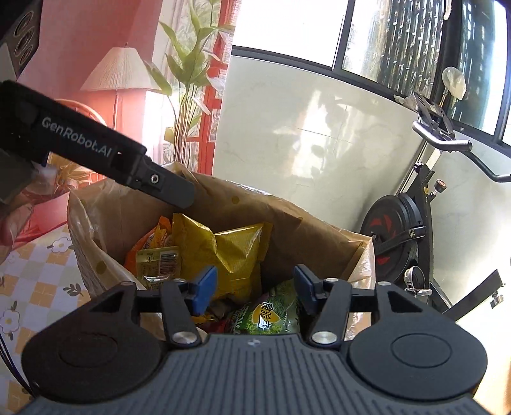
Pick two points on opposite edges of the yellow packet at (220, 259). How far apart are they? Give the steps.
Actual span ≈ 10.1 cm
Opposite edges: (179, 255), (259, 264)
Apparent span = √((259 − 179)² + (264 − 255)²) = 81 px
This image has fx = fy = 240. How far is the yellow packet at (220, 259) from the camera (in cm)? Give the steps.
Depth = focal length × actual span / apparent span = 240 × 10.1 / 81 = 29.9 cm
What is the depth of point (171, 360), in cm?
4.7
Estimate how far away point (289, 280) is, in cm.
30.8
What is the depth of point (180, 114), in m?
0.773
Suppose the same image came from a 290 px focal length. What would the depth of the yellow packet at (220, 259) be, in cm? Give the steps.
Depth = focal length × actual span / apparent span = 290 × 10.1 / 81 = 36.2 cm
